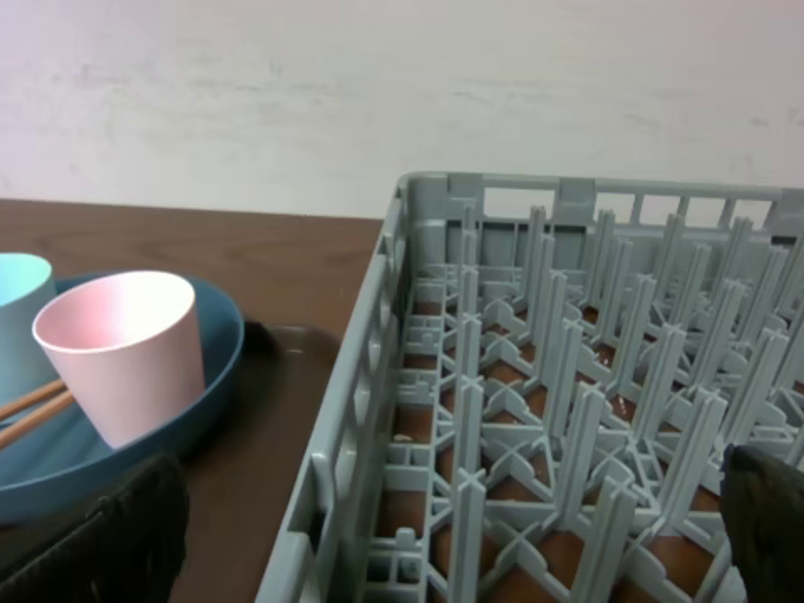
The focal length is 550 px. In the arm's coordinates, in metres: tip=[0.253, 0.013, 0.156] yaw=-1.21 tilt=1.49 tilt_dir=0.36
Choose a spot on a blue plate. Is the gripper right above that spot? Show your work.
Blue plate: pixel (29, 483)
Spot straight below the gripper: below the picture
Offset right in the picture ≈ -0.179 m
Offset up in the picture ≈ 0.098 m
Picture right, in the arm's axes = (cos(yaw), sin(yaw)) = (cos(-1.21), sin(-1.21)) = (0.353, -0.936)
Picture up, in the arm's axes = (-sin(yaw), cos(yaw)) = (0.936, 0.353)
Move = offset right × picture right + offset up × picture up = -0.179 × (0.353, -0.936) + 0.098 × (0.936, 0.353) = (0.029, 0.202) m
Goal = tip + move = (0.253, 0.013) + (0.029, 0.202) = (0.282, 0.215) m
Distance to move = √(0.029² + 0.202²) = 0.204 m
Lined up (within 0.02 m)? 0.204 ≥ 0.02, so no
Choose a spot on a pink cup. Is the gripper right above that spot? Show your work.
Pink cup: pixel (136, 391)
Spot straight below the gripper: below the picture
Offset right in the picture ≈ -0.154 m
Offset up in the picture ≈ 0.148 m
Picture right, in the arm's axes = (cos(yaw), sin(yaw)) = (cos(-1.21), sin(-1.21)) = (0.353, -0.936)
Picture up, in the arm's axes = (-sin(yaw), cos(yaw)) = (0.936, 0.353)
Move = offset right × picture right + offset up × picture up = -0.154 × (0.353, -0.936) + 0.148 × (0.936, 0.353) = (0.084, 0.196) m
Goal = tip + move = (0.253, 0.013) + (0.084, 0.196) = (0.337, 0.209) m
Distance to move = √(0.084² + 0.196²) = 0.213 m
Lined up (within 0.02 m)? 0.213 ≥ 0.02, so no
